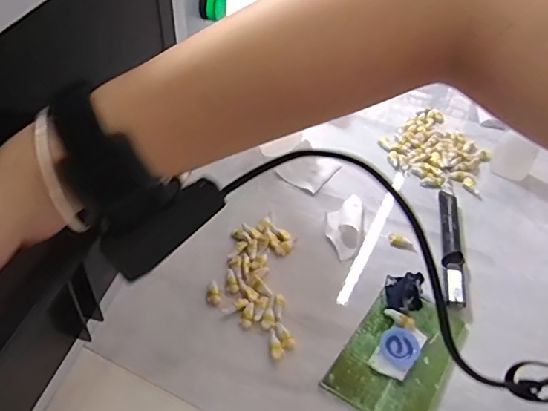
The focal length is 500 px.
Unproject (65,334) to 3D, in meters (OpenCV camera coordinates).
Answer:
(-0.131, 0.081, 0.317)

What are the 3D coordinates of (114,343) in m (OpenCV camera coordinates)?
(-0.111, 0.096, 0.352)

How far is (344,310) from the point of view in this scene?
379 millimetres

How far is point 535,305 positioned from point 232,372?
0.773 feet

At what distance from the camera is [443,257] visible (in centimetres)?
41.0

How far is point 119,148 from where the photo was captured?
0.229m

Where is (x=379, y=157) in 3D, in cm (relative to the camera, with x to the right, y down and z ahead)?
(10.3, -4.7, 49.6)

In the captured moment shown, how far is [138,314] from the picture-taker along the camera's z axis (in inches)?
14.51

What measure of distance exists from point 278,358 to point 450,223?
0.633 feet

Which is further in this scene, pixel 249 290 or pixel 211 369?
pixel 249 290

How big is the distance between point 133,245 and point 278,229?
17.2 cm

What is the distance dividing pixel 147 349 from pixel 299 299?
11.6 centimetres

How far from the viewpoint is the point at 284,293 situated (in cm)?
38.3

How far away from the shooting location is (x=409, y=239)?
422 mm

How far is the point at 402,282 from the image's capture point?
0.369 metres

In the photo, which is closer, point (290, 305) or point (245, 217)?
point (290, 305)

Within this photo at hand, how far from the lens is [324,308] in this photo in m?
0.380

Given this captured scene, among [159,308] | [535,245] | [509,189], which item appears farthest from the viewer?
[509,189]

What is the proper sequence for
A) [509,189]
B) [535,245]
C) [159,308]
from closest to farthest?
1. [159,308]
2. [535,245]
3. [509,189]

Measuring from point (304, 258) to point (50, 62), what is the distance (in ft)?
0.840

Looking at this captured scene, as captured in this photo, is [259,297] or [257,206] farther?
[257,206]

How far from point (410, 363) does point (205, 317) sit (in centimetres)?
14.7

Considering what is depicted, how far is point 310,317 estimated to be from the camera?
0.374 meters
